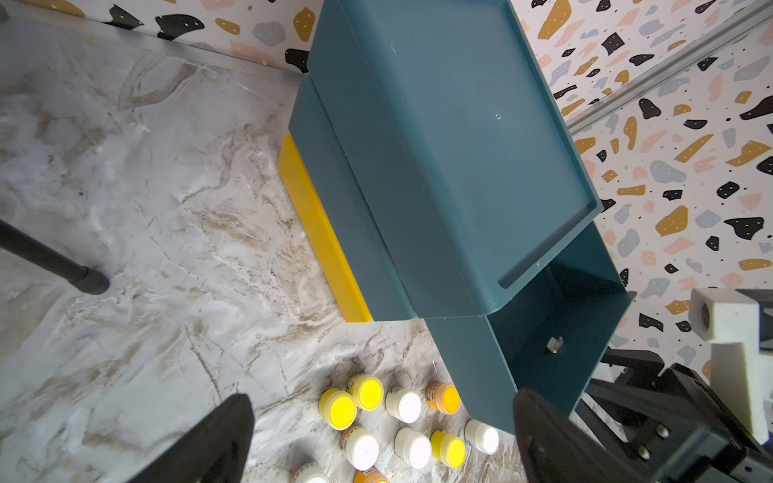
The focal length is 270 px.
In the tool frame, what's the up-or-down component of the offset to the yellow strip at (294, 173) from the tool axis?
Up by 2.7 centimetres
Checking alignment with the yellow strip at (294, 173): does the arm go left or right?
Left
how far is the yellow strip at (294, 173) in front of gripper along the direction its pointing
23.4 centimetres
